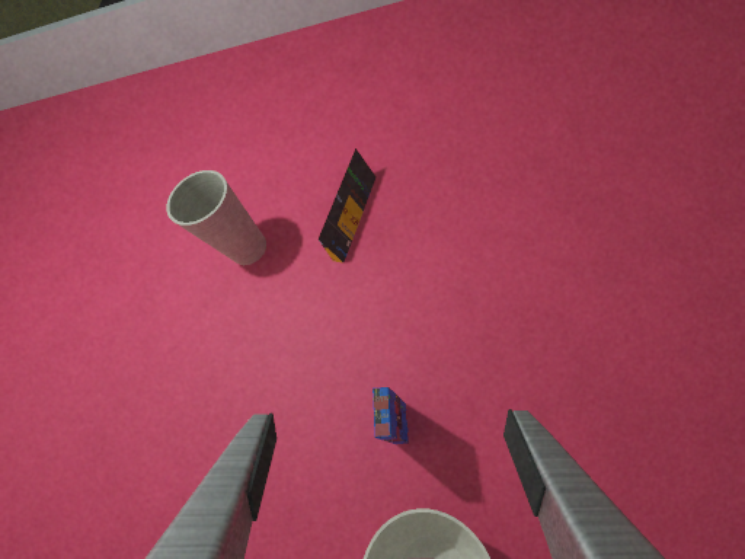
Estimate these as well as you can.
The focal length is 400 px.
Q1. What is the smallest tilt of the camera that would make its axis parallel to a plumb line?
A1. 29°

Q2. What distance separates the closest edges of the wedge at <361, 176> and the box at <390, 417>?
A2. 17.0 cm

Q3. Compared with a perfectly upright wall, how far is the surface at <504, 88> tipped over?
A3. 90°

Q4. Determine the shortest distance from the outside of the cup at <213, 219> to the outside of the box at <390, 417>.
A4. 23.4 cm

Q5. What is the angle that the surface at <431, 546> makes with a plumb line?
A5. 90°

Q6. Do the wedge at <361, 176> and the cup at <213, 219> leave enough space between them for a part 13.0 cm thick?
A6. no

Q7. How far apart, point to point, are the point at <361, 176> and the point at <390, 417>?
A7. 29.4 cm

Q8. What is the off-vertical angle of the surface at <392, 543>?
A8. 29°

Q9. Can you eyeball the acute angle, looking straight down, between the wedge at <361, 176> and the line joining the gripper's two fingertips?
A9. 71°

